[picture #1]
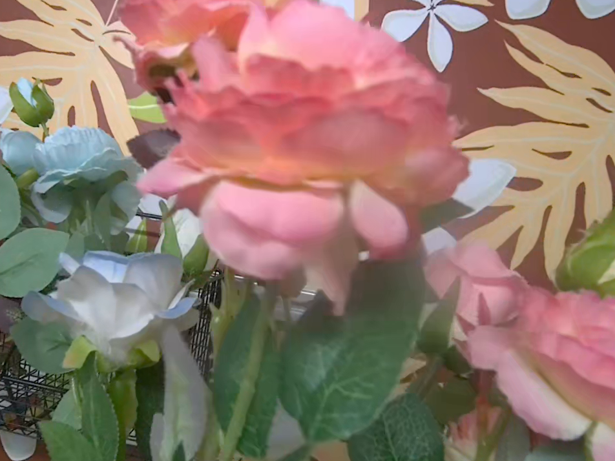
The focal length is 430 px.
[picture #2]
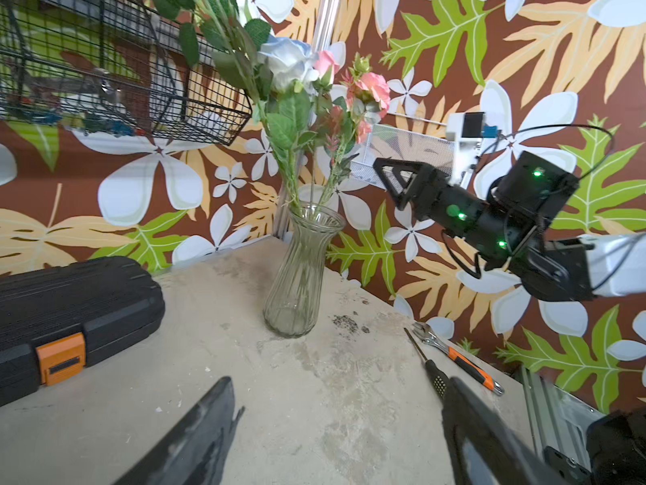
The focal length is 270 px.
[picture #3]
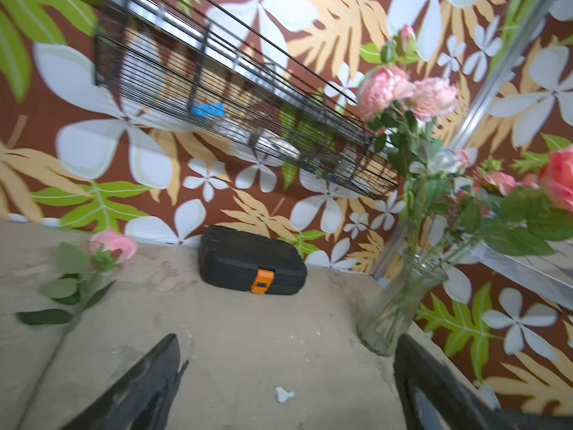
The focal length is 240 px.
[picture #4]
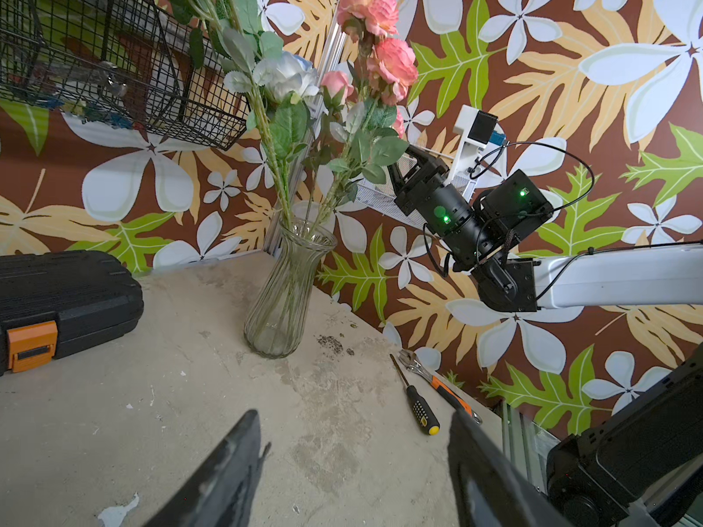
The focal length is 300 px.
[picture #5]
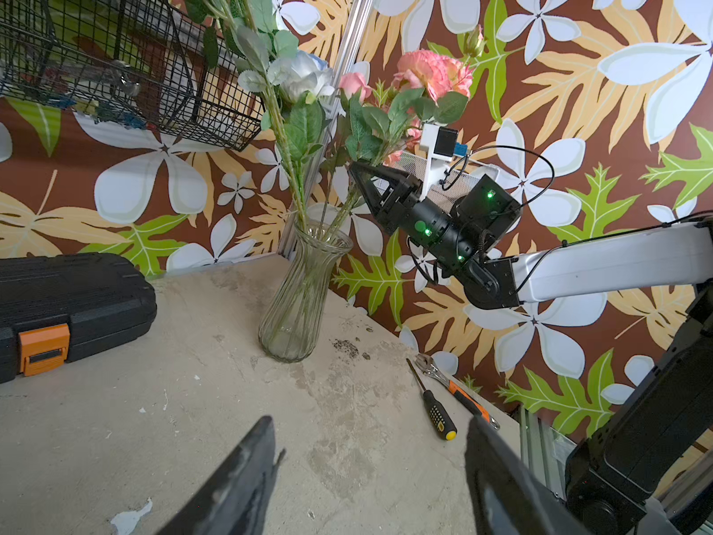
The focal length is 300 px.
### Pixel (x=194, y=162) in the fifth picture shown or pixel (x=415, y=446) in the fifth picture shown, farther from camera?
pixel (x=194, y=162) in the fifth picture shown

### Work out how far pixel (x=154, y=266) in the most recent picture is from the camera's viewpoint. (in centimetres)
about 60.6 centimeters

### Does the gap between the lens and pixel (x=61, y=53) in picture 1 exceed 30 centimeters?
yes

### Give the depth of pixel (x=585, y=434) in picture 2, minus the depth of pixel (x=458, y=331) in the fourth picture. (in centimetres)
-23.0 centimeters

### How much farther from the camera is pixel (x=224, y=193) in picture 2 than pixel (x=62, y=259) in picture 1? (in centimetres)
46.9 centimeters

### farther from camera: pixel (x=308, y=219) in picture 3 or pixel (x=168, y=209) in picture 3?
pixel (x=308, y=219) in picture 3

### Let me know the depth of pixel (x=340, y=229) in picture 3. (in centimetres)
about 79.0 centimeters

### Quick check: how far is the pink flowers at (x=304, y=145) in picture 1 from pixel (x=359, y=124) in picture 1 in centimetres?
about 1.0 centimeters

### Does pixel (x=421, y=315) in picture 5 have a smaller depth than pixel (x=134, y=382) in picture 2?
no

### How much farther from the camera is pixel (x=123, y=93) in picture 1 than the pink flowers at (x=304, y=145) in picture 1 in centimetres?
about 35.9 centimeters

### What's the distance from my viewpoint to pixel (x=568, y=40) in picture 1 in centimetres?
about 45.0 centimeters

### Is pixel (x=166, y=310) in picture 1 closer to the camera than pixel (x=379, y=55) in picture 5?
yes

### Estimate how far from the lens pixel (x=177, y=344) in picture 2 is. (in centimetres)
about 42.6 centimeters

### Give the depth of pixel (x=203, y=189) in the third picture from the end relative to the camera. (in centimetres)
about 55.6 centimeters

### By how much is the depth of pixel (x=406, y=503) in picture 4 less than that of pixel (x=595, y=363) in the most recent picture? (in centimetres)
19.9 centimeters

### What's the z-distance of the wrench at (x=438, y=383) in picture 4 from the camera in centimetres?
about 62.4 centimeters

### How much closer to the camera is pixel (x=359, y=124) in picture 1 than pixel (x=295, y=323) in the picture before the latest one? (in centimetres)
44.1 centimeters

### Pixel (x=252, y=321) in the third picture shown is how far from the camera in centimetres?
about 45.9 centimeters

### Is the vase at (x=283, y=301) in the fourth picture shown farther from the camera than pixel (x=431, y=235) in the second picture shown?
no

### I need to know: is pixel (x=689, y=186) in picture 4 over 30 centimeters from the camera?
yes

